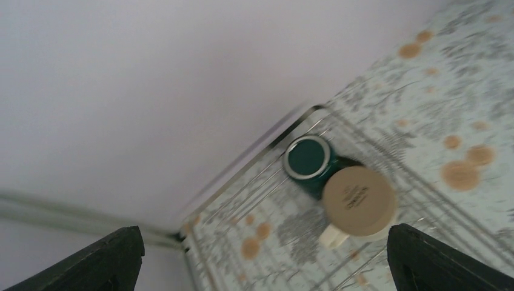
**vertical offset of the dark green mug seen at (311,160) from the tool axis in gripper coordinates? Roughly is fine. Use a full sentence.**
For the arm to point straight at the dark green mug seen at (311,160), its up/down shift in the gripper's frame is 0.11 meters down.

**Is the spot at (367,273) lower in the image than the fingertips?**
Yes.

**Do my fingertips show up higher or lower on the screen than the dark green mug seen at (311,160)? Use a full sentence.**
The fingertips are lower in the 2D image.

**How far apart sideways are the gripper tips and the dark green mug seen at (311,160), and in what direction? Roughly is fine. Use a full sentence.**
I need to move sideways to line up with the dark green mug seen at (311,160), and the move is 0.07 meters to the right.

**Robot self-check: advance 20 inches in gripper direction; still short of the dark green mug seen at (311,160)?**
No

